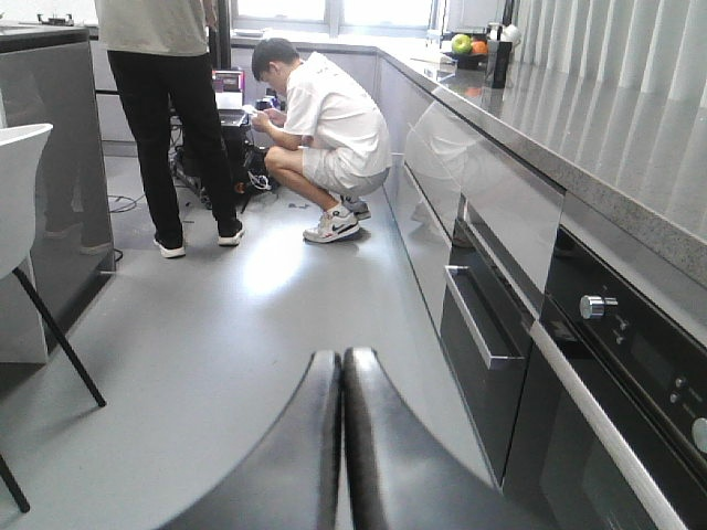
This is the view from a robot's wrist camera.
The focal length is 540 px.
delta depth the spot at (296, 349) vs the spot at (677, 359) in centimetres? Digits only.
Answer: 121.2
delta depth the oven at (619, 377) vs the spot at (404, 437) in centimetres? Digits only.
Answer: 63.3
delta depth the spot at (307, 350) vs the spot at (702, 345) in centimetres? Digits only.
Answer: 130.7
